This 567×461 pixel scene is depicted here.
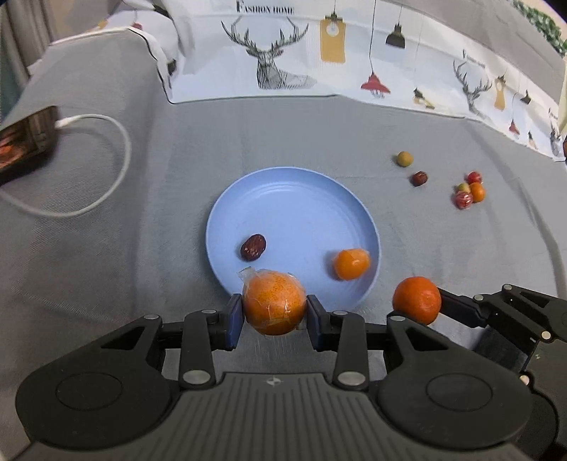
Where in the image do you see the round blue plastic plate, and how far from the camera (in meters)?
(294,199), 0.332 meters

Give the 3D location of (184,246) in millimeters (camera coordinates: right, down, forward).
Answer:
(-106, 11, 292)

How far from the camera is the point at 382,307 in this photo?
281 millimetres

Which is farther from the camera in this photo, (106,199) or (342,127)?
(342,127)

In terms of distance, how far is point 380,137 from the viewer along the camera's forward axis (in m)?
0.433

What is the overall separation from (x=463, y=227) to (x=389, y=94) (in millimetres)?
359

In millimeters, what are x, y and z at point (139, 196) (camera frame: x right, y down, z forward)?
(-169, -50, 294)

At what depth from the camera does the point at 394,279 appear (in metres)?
0.299

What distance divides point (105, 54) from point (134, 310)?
1.068 ft

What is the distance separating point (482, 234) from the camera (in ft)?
1.160

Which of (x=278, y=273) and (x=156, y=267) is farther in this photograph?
(x=156, y=267)

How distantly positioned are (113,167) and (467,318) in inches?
12.86

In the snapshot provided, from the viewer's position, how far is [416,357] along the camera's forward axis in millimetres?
63

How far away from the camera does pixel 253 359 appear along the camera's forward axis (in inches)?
9.63

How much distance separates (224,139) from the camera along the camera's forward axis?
38.6 centimetres

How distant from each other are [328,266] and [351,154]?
0.676 feet

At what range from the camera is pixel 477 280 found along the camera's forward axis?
30.8 cm

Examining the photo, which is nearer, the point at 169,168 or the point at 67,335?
the point at 67,335
